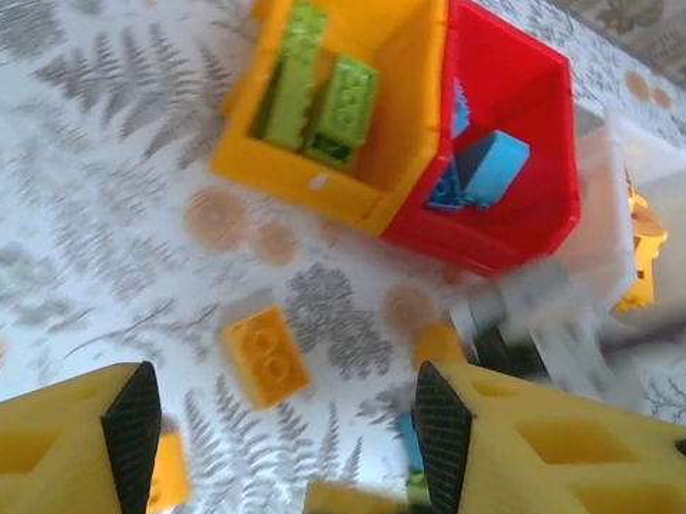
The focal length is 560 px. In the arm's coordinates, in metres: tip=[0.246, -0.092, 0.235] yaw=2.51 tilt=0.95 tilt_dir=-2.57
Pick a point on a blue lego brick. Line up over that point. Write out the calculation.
Blue lego brick: pixel (446, 196)
Spot straight below the gripper: (88, 413)
Offset right in the image ≈ 0.227 m
Offset up in the image ≈ 0.145 m
Image right, in the arm's axes = (cos(yaw), sin(yaw)) = (cos(2.51), sin(2.51)) = (-0.807, 0.590)
Image up, in the arm's axes = (-sin(yaw), cos(yaw)) = (-0.590, -0.807)
Move = offset right * image right + offset up * image up = 0.227 * (-0.807, 0.590) + 0.145 * (-0.590, -0.807) = (-0.269, 0.017) m
Goal = tip + move = (0.246, -0.092) + (-0.269, 0.017) = (-0.023, -0.075) m
Distance to move = sqrt((-0.269)^2 + 0.017^2) = 0.270 m
Lined up to begin with (within 0.02 m)? 0.270 >= 0.02, so no
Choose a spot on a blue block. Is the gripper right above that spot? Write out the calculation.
Blue block: pixel (490, 165)
Spot straight below the gripper: (88, 413)
Offset right in the image ≈ 0.260 m
Offset up in the image ≈ 0.170 m
Image right, in the arm's axes = (cos(yaw), sin(yaw)) = (cos(2.51), sin(2.51)) = (-0.807, 0.590)
Image up, in the arm's axes = (-sin(yaw), cos(yaw)) = (-0.590, -0.807)
Move = offset right * image right + offset up * image up = 0.260 * (-0.807, 0.590) + 0.170 * (-0.590, -0.807) = (-0.310, 0.016) m
Goal = tip + move = (0.246, -0.092) + (-0.310, 0.016) = (-0.064, -0.076) m
Distance to move = sqrt((-0.310)^2 + 0.016^2) = 0.310 m
Lined up (within 0.02 m)? 0.310 >= 0.02, so no
